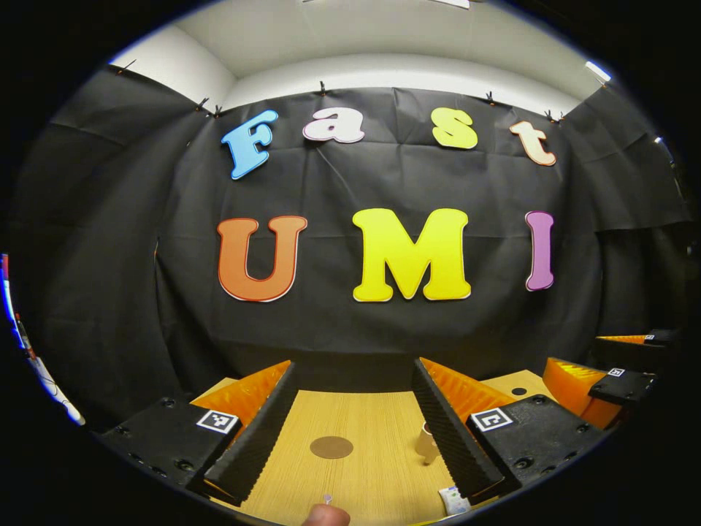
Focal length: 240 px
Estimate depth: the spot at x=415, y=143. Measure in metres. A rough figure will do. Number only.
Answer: 0.67
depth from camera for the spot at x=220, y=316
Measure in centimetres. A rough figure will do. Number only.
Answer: 60
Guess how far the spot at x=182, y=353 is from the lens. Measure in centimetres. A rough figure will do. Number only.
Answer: 58
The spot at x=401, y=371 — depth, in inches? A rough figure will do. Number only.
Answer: 22
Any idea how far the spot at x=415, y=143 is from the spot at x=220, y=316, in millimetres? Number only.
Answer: 884
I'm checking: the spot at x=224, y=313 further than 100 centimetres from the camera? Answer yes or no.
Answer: no
